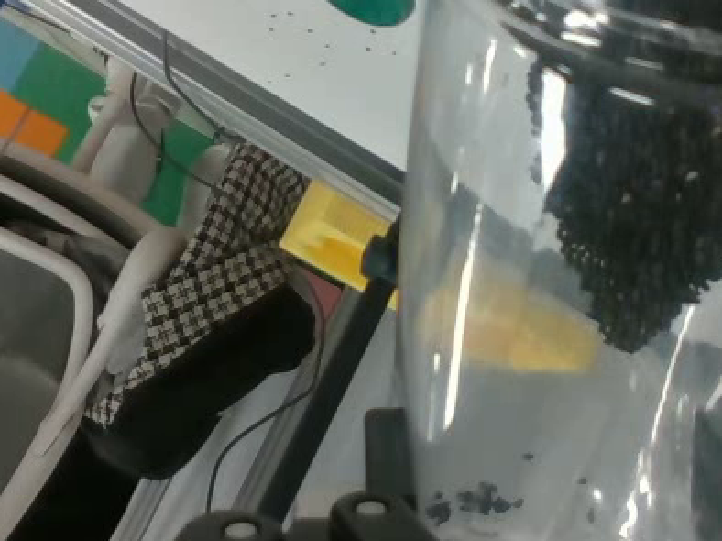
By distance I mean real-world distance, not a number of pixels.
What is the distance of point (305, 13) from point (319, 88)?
8.5 centimetres

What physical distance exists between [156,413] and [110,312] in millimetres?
148

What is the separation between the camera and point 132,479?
1.59 metres

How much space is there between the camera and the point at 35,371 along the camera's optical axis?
146.0cm

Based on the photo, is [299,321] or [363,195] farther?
[299,321]

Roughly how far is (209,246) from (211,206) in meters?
0.06

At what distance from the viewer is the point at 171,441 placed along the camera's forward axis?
1.53m

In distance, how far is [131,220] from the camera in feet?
5.14

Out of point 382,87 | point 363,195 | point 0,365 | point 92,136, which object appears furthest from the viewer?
point 92,136

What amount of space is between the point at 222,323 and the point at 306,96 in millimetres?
818

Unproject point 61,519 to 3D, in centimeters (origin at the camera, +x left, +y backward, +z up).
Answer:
(39.4, -147.3, -32.9)

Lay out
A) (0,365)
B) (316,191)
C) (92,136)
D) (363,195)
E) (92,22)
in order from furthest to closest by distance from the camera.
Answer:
(92,136) → (0,365) → (316,191) → (363,195) → (92,22)

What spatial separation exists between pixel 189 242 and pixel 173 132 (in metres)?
1.09

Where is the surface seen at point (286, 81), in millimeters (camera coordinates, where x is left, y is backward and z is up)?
(47, -700, 120)

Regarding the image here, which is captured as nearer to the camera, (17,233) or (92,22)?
(92,22)

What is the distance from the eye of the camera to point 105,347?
1460 mm

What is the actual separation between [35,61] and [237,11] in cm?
209.8

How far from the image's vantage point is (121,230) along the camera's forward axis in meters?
1.55

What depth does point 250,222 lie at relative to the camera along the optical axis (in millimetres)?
1542

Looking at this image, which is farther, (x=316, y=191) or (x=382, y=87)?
(x=316, y=191)

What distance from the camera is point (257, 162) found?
1574 millimetres

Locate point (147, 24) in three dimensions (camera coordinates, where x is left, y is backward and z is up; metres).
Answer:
(0.173, -0.902, 0.200)

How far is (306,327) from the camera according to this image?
1575 mm
